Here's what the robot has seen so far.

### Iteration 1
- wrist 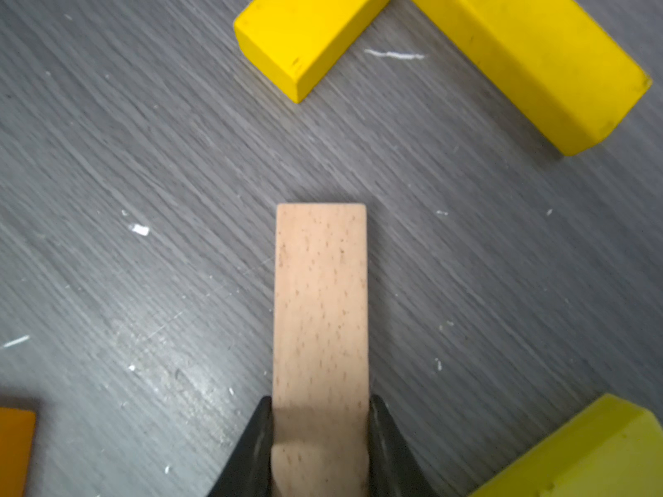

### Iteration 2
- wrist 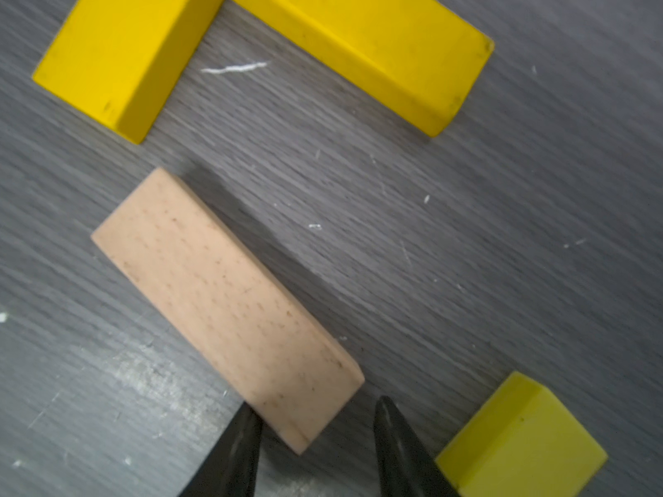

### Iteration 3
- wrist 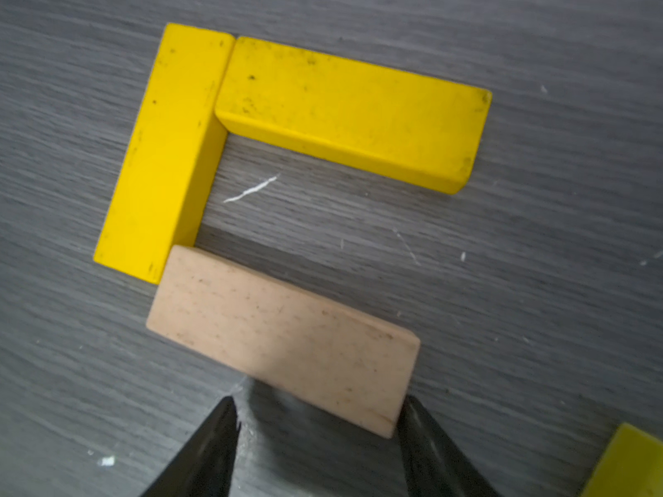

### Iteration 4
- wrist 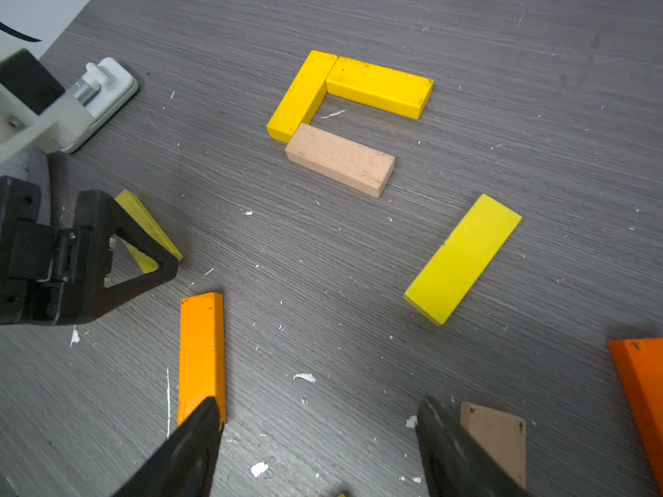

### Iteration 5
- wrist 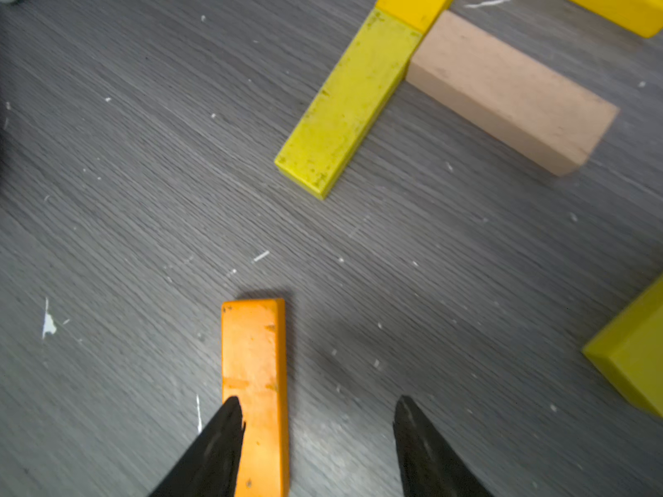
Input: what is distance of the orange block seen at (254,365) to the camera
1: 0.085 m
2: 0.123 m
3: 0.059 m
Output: 2
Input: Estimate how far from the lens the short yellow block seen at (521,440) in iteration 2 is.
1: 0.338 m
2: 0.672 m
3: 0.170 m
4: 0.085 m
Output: 4
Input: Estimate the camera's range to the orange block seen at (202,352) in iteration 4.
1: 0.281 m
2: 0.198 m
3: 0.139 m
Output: 2
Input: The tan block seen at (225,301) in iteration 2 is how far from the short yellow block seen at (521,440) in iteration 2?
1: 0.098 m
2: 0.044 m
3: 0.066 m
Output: 1
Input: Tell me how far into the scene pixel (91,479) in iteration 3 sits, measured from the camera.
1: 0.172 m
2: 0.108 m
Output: 2
